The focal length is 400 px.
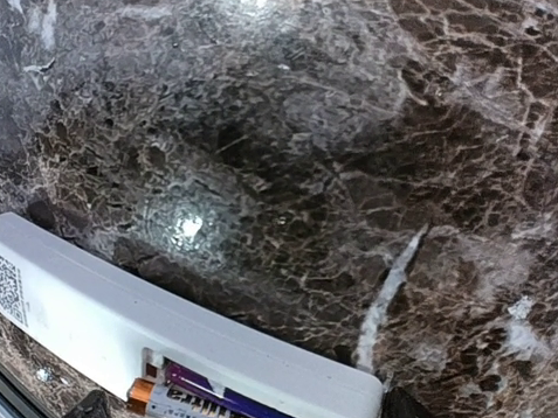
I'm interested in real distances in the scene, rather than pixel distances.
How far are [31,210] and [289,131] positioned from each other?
0.349 feet

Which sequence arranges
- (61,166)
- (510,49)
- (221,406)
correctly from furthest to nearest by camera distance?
(61,166)
(221,406)
(510,49)

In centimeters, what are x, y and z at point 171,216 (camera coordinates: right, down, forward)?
(-2.9, 0.2, 10.7)

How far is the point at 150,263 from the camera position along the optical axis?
0.376ft

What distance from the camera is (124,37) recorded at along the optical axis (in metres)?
0.097

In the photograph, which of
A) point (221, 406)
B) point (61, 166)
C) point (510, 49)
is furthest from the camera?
point (61, 166)

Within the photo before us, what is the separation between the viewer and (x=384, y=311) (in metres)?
0.092

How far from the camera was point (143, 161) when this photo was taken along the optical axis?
4.15 inches

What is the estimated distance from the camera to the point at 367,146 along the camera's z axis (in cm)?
8.4

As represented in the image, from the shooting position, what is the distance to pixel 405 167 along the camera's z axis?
8.2cm

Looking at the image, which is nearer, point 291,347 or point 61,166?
point 291,347

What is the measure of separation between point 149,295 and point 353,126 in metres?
0.071

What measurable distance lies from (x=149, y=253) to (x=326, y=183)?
5.8 cm

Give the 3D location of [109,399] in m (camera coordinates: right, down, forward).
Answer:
(-0.071, 0.082, 0.147)

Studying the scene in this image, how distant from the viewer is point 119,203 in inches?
4.44

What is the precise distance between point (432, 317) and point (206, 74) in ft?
0.259

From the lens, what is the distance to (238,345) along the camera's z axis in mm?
96

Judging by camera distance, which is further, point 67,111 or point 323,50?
point 67,111

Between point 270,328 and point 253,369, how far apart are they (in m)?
0.018

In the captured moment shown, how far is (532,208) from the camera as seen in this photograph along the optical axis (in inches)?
2.90

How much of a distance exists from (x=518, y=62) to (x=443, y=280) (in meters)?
0.050

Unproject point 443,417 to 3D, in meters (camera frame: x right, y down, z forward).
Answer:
(0.046, 0.057, 0.094)
